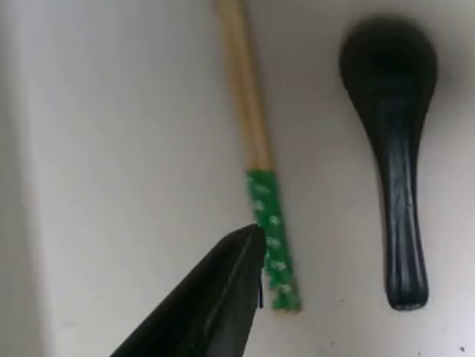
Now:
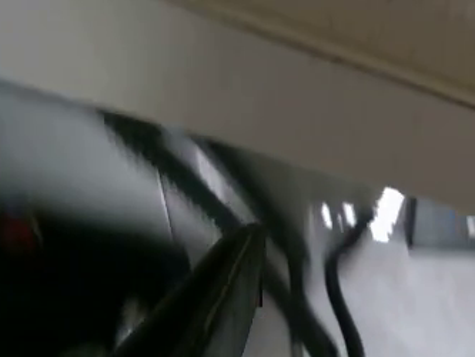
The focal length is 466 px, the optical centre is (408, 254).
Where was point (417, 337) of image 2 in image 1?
out of view
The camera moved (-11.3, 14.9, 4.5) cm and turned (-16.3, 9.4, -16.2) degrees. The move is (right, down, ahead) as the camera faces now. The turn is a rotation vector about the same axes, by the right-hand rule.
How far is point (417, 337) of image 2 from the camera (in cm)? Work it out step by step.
Match in image 1: out of view, so can't triangulate
Estimated depth ≈ 84.4 cm
